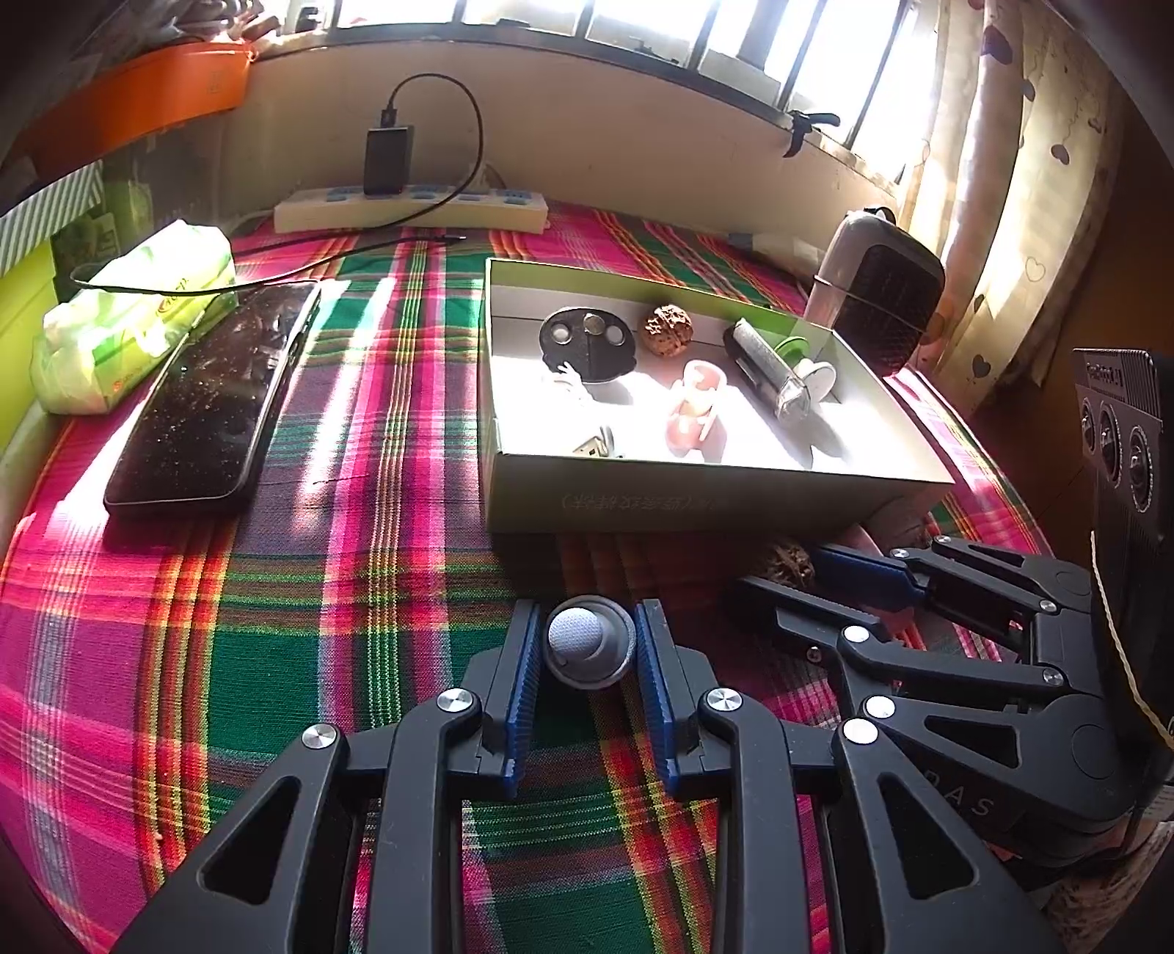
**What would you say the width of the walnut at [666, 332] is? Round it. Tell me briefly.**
The width of the walnut at [666, 332] is 1 in.

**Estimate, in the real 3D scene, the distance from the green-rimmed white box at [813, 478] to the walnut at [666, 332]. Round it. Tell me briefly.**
The green-rimmed white box at [813, 478] and the walnut at [666, 332] are 5 in apart.

